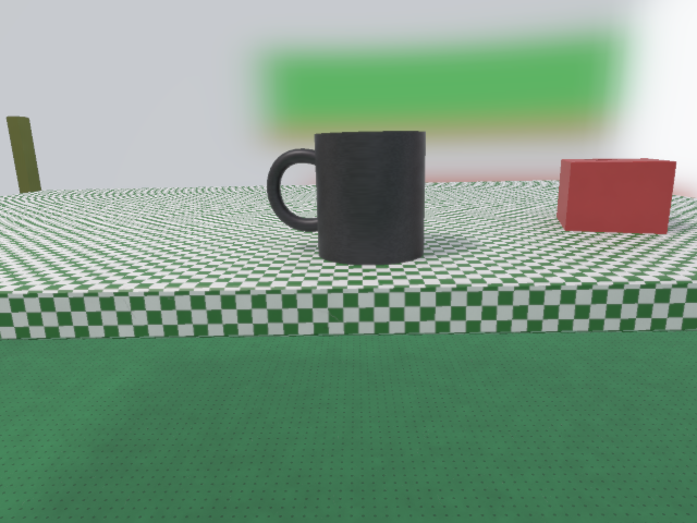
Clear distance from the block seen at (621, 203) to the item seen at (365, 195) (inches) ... 5.7 inches
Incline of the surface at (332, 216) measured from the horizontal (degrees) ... 90°
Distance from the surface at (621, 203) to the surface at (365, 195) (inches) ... 9.0 inches
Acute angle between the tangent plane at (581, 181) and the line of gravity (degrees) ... 0°
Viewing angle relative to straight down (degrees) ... 76°
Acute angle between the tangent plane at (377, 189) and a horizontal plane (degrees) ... 90°
